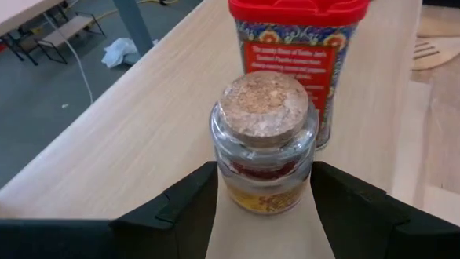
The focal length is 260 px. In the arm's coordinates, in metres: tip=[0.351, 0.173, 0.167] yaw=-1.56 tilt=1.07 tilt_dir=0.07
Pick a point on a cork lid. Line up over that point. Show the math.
Cork lid: pixel (265, 144)
Where the gripper would land: (259, 176)
Offset right in the picture ≈ 0.004 m
Offset up in the picture ≈ -0.004 m
Picture right, in the arm's axes = (cos(yaw), sin(yaw)) = (cos(-1.56), sin(-1.56)) = (0.011, -1.000)
Picture up, in the arm's axes = (-sin(yaw), cos(yaw)) = (1.000, 0.011)
Move = offset right × picture right + offset up × picture up = 0.004 × (0.011, -1.000) + (-0.004) × (1.000, 0.011) = (-0.004, -0.004) m
Target = tip + move = (0.351, 0.173) + (-0.004, -0.004) = (0.347, 0.169) m
Length of the move = √((-0.004)² + (-0.004)²) = 0.006 m
Lined up already (within 0.02 m)? 0.006 < 0.02, so yes
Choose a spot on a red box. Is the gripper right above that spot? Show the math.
Red box: pixel (301, 51)
Where the gripper would land: (259, 176)
Offset right in the picture ≈ 0.020 m
Offset up in the picture ≈ 0.028 m
Picture right, in the arm's axes = (cos(yaw), sin(yaw)) = (cos(-1.56), sin(-1.56)) = (0.011, -1.000)
Picture up, in the arm's axes = (-sin(yaw), cos(yaw)) = (1.000, 0.011)
Move = offset right × picture right + offset up × picture up = 0.020 × (0.011, -1.000) + 0.028 × (1.000, 0.011) = (0.028, -0.020) m
Target = tip + move = (0.351, 0.173) + (0.028, -0.020) = (0.379, 0.153) m
Length of the move = √(0.028² + (-0.020)²) = 0.034 m
Lined up (within 0.02 m)? 0.034 ≥ 0.02, so no
